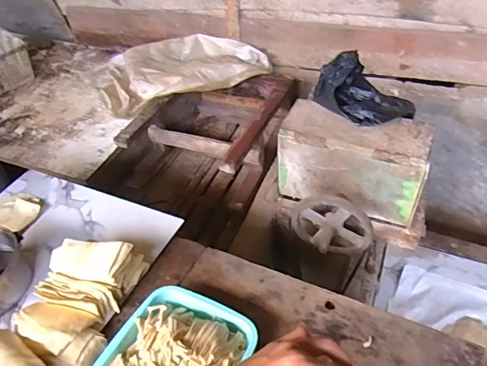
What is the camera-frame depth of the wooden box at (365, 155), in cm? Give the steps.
Edge pixels: (277, 141), (427, 179)
Actual size parallel to the image plane: about 39.3 cm
Size in the image = sqrt((427 - 277)^2 + (179 - 141)^2) = 155 px
Focal length: about 430 px
Depth = focal length * actual size / size in the image = 430 * 39.3 / 155 = 109.0 cm
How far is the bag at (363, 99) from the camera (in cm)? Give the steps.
Edge pixels: (341, 52), (412, 119)
Actual size parallel to the image plane: about 23.6 cm
Size in the image = sqrt((412 - 341)^2 + (119 - 52)^2) = 98 px
Depth = focal length * actual size / size in the image = 430 * 23.6 / 98 = 103.6 cm
